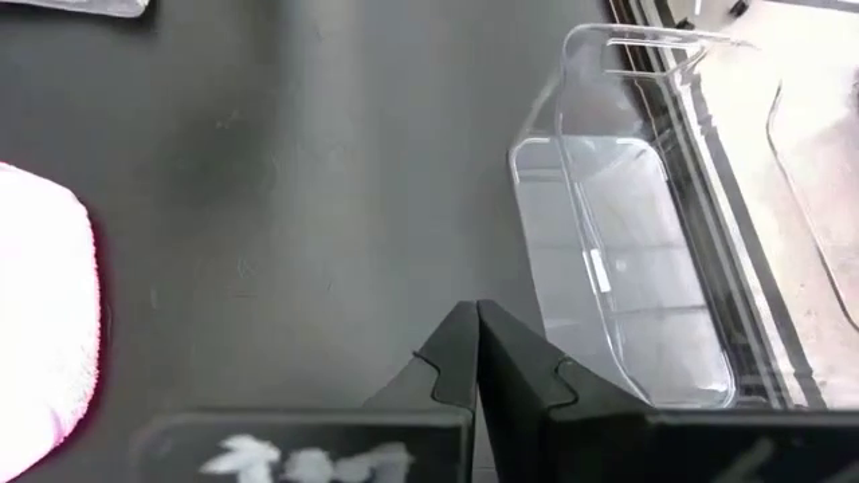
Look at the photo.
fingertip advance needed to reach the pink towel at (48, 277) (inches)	4.9
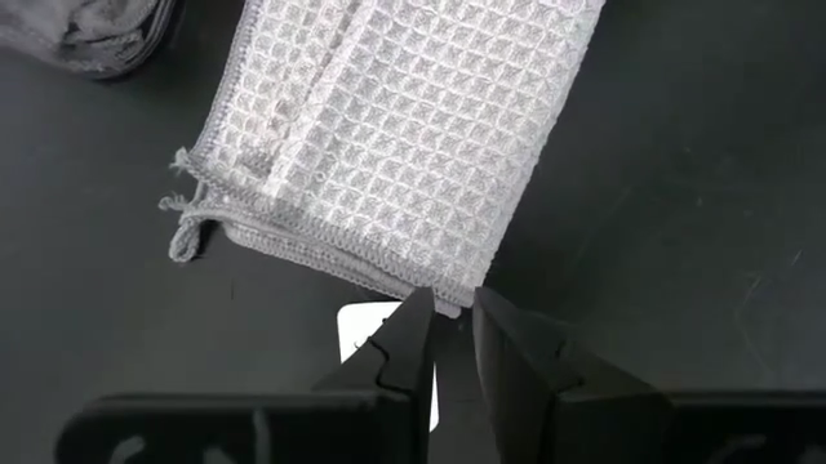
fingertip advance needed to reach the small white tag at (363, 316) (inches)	1.8
